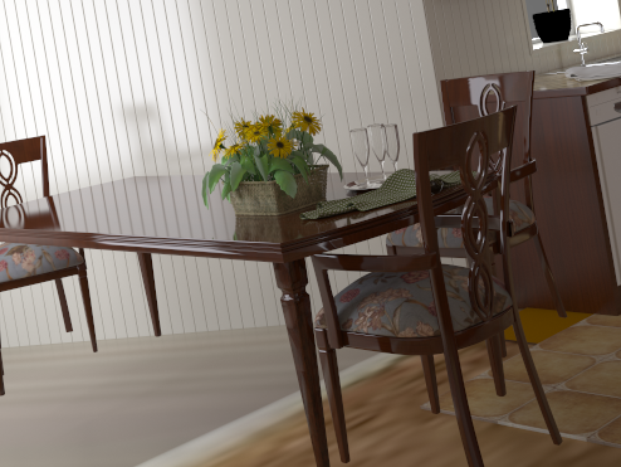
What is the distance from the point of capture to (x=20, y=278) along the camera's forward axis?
12.4ft

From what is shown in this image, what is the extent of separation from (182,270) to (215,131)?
606 millimetres

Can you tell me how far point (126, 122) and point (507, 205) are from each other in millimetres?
2479

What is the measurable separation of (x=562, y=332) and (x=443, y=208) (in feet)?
5.13

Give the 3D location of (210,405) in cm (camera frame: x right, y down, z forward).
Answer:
(-34, 56, 382)

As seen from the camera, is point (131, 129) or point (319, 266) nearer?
point (319, 266)

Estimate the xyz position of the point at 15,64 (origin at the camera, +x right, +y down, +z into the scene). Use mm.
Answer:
(-1278, -719, 4703)

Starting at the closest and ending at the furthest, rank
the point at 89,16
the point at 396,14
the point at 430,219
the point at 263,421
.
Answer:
the point at 430,219
the point at 263,421
the point at 396,14
the point at 89,16

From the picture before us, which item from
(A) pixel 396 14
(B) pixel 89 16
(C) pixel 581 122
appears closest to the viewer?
(C) pixel 581 122

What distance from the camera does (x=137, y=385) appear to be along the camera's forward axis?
4159mm

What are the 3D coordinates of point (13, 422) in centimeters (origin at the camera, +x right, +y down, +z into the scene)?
(-104, 65, 396)

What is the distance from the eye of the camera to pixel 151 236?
8.69ft

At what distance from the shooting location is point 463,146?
2324 millimetres

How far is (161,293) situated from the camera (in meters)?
4.77

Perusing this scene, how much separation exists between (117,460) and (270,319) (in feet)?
4.34

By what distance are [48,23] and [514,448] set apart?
265 cm

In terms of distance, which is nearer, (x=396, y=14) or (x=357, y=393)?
(x=357, y=393)

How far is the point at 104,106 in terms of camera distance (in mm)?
4648

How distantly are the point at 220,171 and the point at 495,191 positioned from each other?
2.83ft

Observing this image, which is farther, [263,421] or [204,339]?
[204,339]

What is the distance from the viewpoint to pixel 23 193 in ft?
15.8

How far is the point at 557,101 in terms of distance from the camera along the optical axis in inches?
158

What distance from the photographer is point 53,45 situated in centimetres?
464
